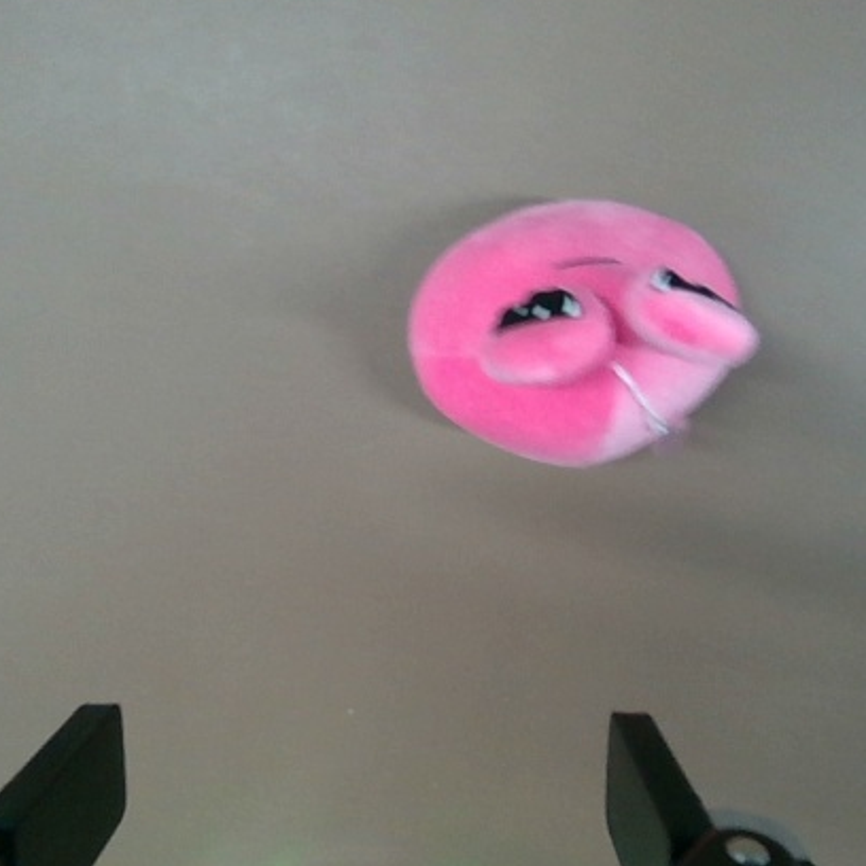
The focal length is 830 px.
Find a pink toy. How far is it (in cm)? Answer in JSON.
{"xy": [578, 332], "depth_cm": 36.6}
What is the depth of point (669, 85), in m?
0.50
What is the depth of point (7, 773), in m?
0.67
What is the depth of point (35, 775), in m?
0.12
